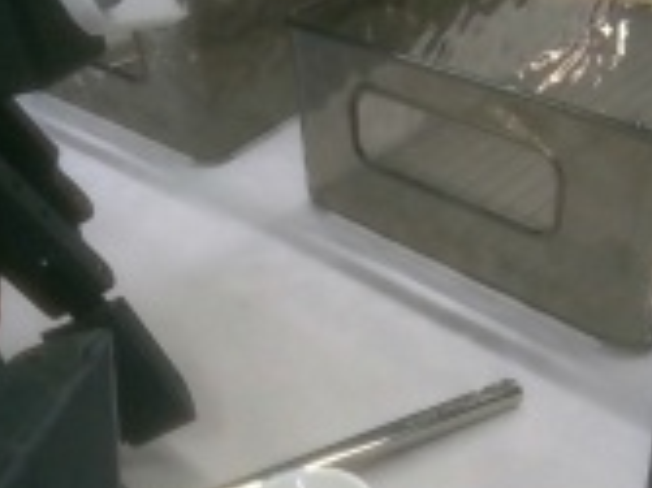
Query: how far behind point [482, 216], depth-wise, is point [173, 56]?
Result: Depth difference is 7.7 cm.
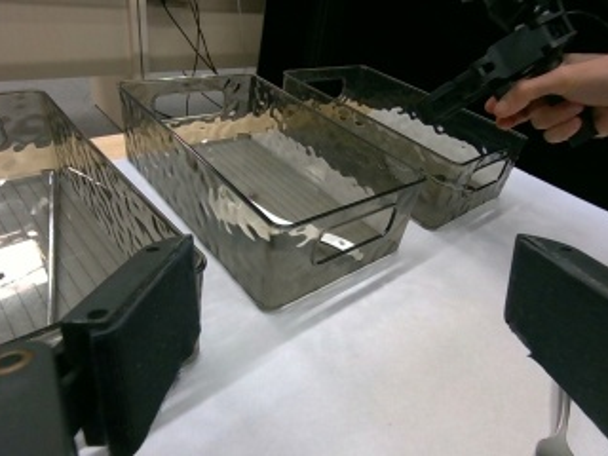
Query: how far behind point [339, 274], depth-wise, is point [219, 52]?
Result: Depth difference is 123.0 cm.
